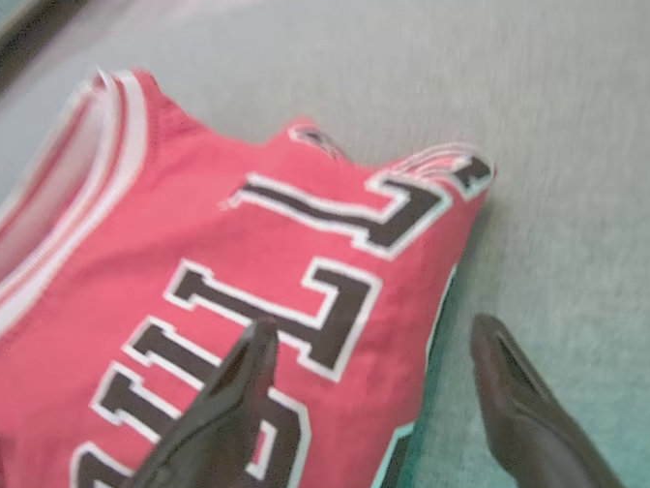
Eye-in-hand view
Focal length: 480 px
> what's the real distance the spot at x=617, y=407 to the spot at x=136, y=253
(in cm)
Straight-line distance, the spot at x=617, y=407 to the spot at x=136, y=253: 13.8 centimeters.
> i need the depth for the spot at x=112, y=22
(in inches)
The distance from the camera to the spot at x=112, y=22 is 74.3 inches.
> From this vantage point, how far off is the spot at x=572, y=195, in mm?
From the viewpoint of this photo, the spot at x=572, y=195 is 142 millimeters away.
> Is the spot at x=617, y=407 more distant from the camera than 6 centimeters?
yep
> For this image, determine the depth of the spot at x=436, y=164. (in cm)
Measured from the camera, the spot at x=436, y=164 is 14.0 centimeters away.
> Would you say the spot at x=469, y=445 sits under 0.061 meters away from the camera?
nope
